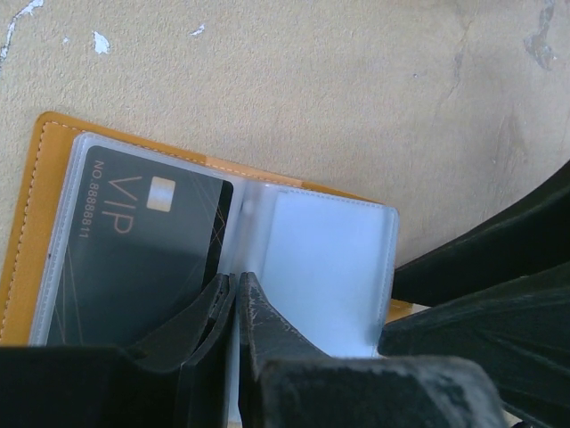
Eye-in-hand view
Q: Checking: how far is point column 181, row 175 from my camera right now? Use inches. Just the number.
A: 5.3
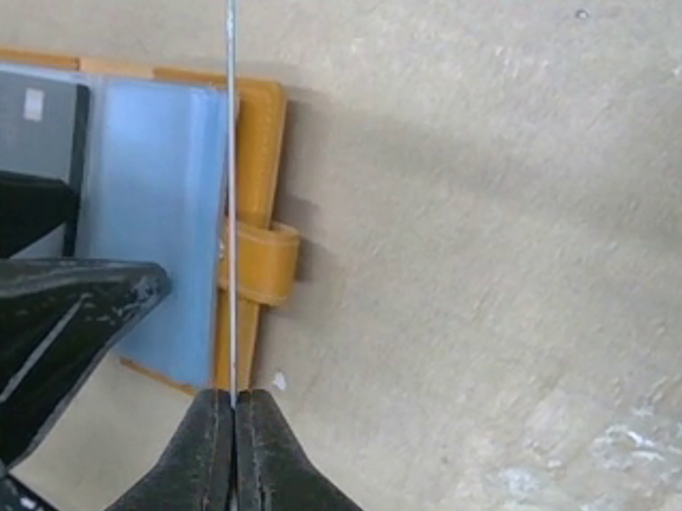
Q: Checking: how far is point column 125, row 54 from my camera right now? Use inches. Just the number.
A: 12.7
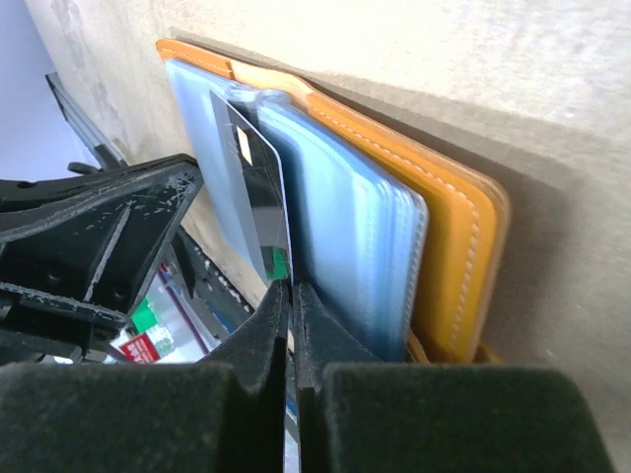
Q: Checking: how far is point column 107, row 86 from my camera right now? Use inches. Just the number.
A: 12.2
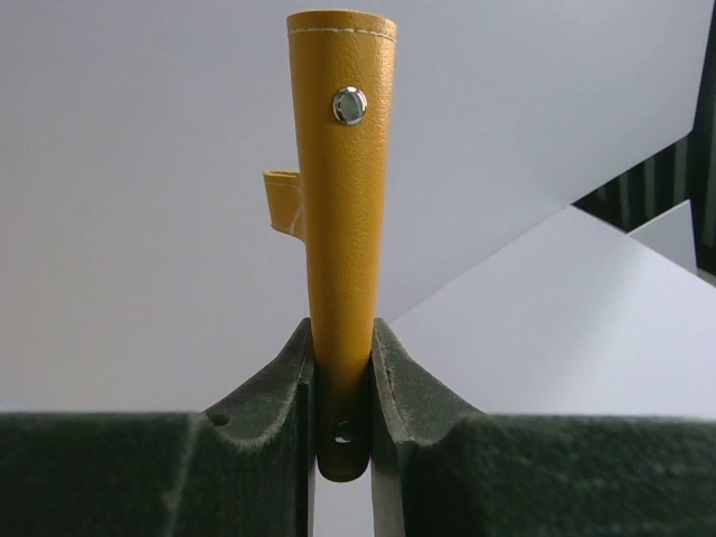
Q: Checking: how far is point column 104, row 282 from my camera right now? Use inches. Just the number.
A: 24.5
